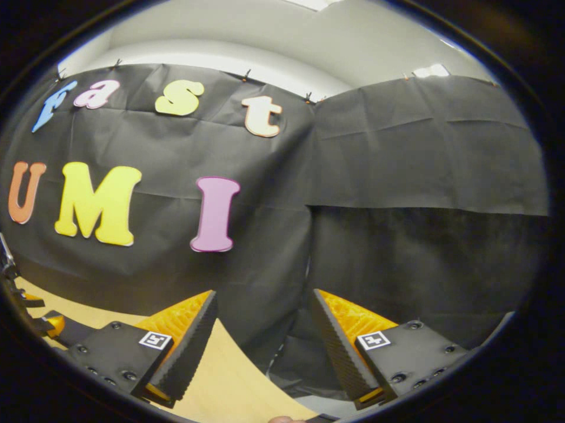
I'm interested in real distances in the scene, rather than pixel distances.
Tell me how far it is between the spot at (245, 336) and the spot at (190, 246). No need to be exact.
Roughly 57 cm in a straight line.
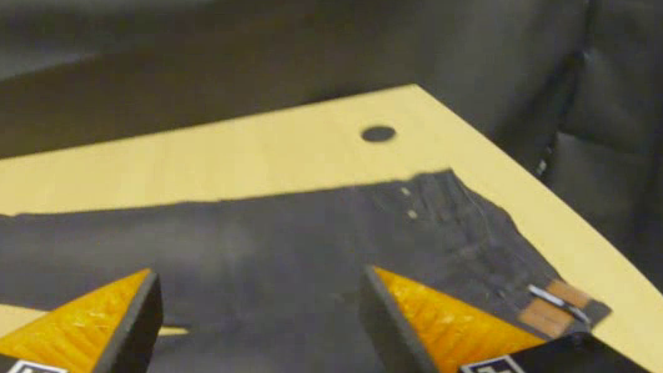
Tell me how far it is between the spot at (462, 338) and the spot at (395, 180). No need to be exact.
Roughly 38 cm in a straight line.
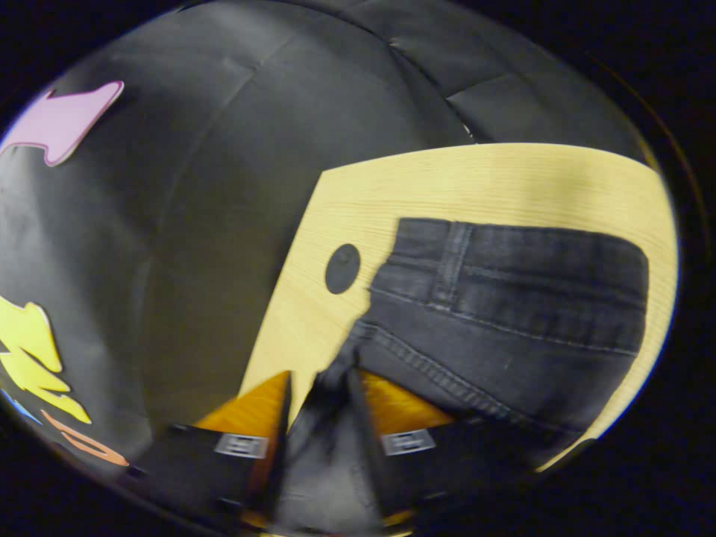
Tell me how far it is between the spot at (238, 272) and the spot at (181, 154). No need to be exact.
Roughly 21 cm in a straight line.
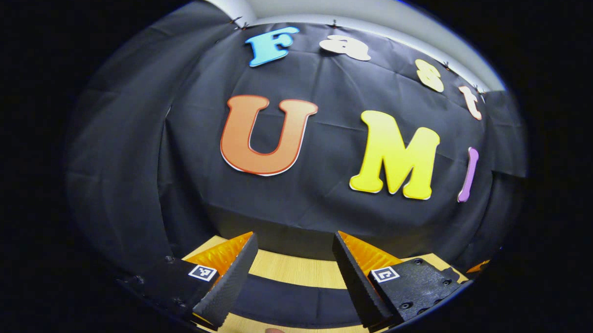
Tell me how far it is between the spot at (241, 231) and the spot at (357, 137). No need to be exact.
Roughly 53 cm in a straight line.
